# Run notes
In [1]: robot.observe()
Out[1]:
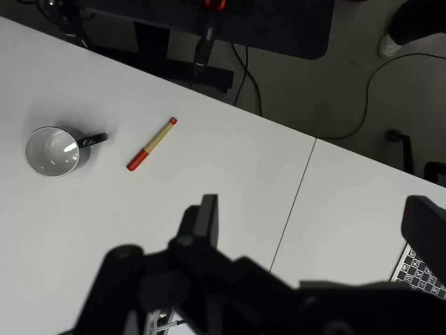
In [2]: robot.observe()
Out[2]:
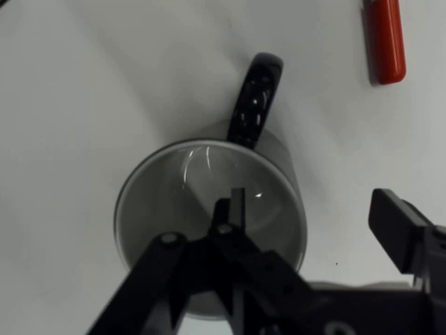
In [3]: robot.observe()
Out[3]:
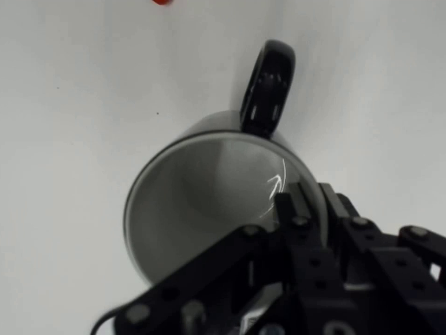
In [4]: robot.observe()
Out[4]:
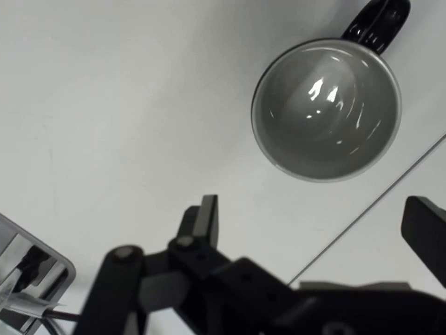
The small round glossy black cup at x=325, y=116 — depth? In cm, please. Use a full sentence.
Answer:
The small round glossy black cup at x=325, y=116 sits 28 centimetres from the camera.
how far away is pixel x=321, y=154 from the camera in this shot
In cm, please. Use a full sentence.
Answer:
Along the camera's viewing axis, pixel x=321, y=154 is 27 centimetres out.
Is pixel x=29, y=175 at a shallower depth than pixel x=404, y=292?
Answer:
No.
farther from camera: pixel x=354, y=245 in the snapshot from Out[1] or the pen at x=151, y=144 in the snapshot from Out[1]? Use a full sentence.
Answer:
Of pixel x=354, y=245 in the snapshot from Out[1] and the pen at x=151, y=144 in the snapshot from Out[1], the one farther from the camera is pixel x=354, y=245 in the snapshot from Out[1].
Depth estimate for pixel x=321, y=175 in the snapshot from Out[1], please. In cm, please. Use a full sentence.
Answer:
The distance from the camera to pixel x=321, y=175 in the snapshot from Out[1] is 74 centimetres.
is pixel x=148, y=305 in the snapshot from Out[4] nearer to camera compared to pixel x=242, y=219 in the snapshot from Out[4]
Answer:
Yes.
